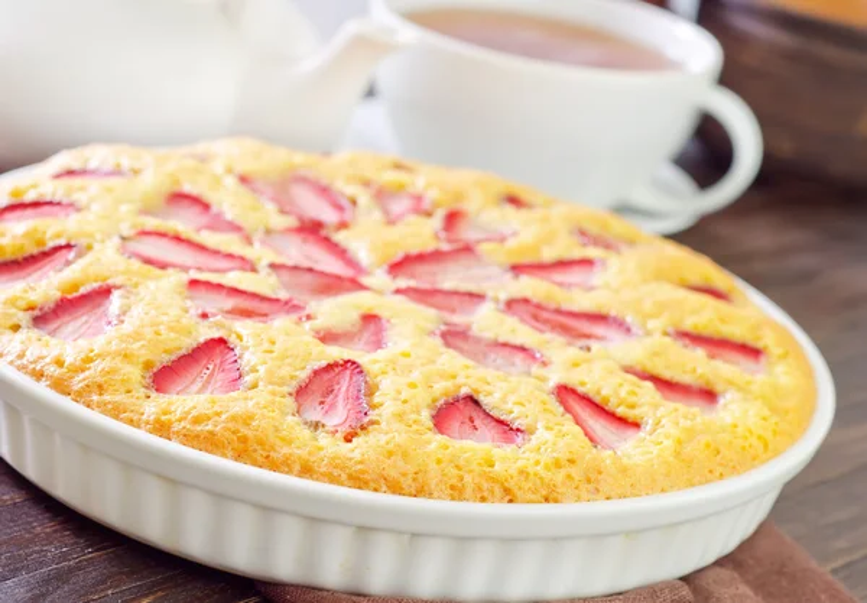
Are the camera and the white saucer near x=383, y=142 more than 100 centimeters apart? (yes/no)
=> no
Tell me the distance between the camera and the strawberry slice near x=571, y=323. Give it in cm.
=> 38.7 centimeters
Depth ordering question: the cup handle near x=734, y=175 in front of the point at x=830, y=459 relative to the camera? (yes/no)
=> no
